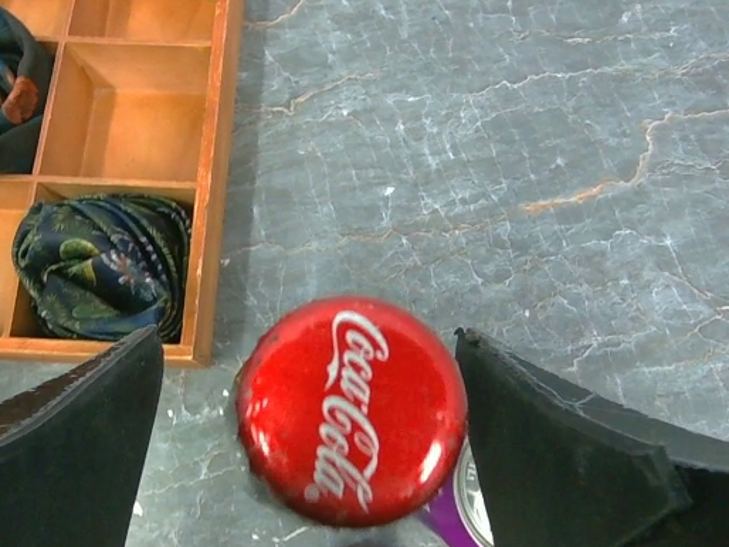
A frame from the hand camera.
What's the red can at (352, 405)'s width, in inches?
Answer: 1.1 inches
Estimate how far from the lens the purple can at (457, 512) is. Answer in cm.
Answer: 18.2 centimetres
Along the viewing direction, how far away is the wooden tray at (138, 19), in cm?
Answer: 35.6 centimetres
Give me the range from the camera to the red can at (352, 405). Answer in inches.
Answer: 2.4 inches
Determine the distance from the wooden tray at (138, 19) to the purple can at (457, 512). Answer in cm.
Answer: 34.3 centimetres
